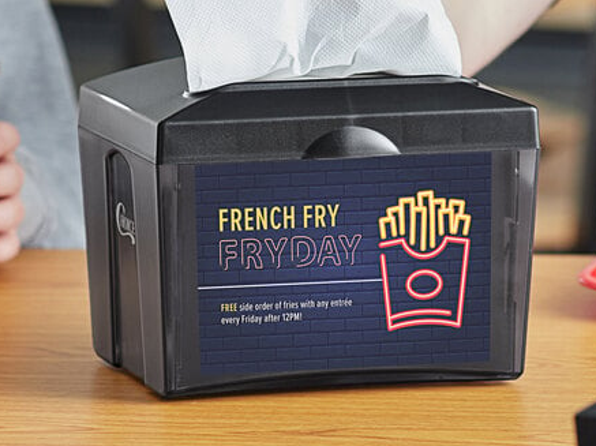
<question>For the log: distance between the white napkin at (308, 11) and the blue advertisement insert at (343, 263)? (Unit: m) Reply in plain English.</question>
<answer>Looks like 0.139 meters.</answer>
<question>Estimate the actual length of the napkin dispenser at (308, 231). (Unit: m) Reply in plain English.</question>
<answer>Looks like 0.223 meters.</answer>
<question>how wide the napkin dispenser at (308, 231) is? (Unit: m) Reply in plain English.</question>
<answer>Close to 0.153 meters.</answer>
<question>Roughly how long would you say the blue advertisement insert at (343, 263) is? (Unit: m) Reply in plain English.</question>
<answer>Best guess, 0.148 meters.</answer>
